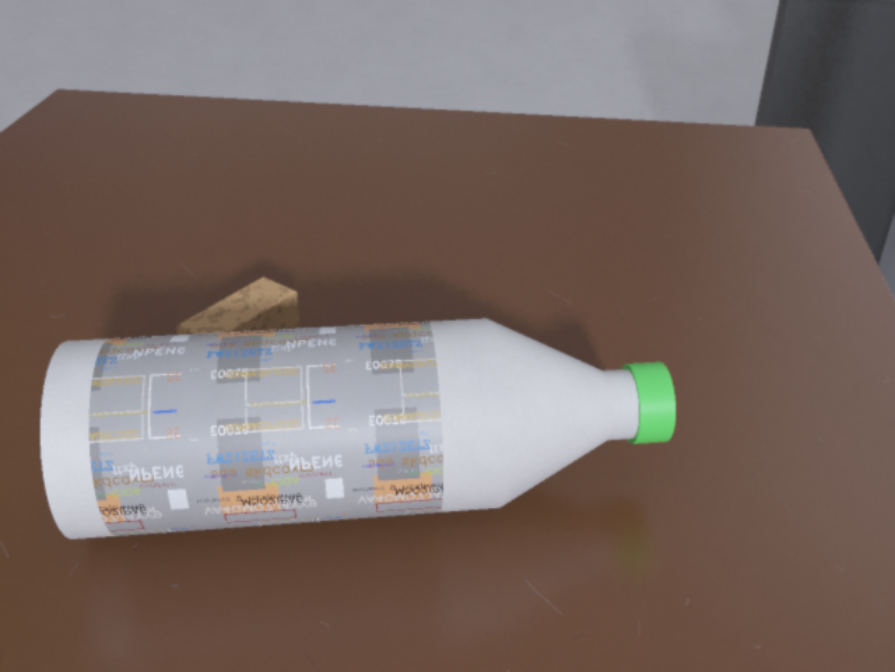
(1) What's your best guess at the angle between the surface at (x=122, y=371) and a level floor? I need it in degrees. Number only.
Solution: 13
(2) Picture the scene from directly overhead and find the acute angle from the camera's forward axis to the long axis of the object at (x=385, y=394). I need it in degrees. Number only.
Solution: 83
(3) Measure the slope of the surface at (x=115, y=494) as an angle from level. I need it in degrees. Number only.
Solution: 84
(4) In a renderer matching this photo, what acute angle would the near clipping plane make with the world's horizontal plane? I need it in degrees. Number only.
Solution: 56
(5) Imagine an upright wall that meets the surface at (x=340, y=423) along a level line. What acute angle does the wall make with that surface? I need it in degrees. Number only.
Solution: 38
